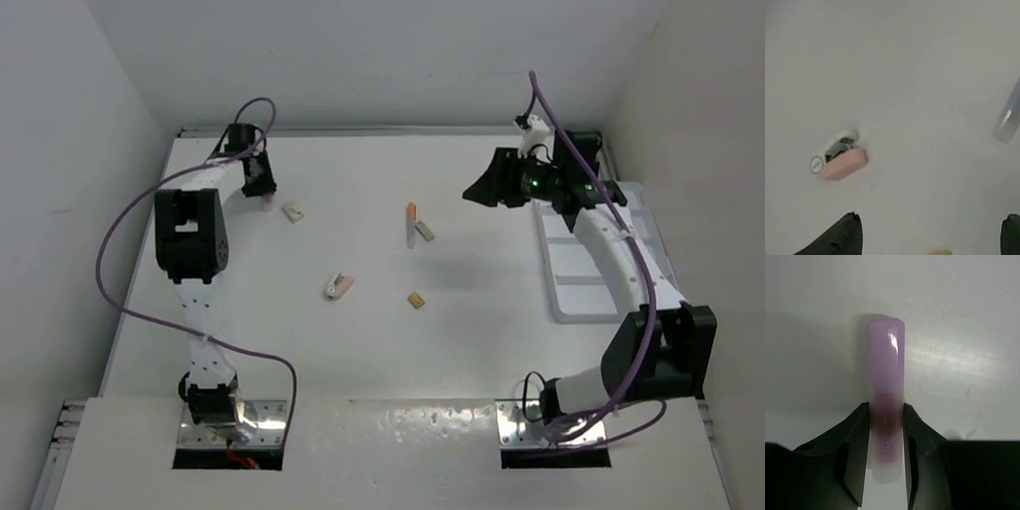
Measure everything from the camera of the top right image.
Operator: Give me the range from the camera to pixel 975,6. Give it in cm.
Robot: 43.2 centimeters
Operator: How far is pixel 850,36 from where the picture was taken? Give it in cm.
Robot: 53.4 centimeters
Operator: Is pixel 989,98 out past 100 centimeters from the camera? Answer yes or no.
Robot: no
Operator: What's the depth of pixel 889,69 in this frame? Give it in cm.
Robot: 48.6 centimeters
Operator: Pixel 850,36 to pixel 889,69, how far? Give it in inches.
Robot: 3.2 inches
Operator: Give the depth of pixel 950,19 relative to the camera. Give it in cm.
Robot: 44.8 centimeters
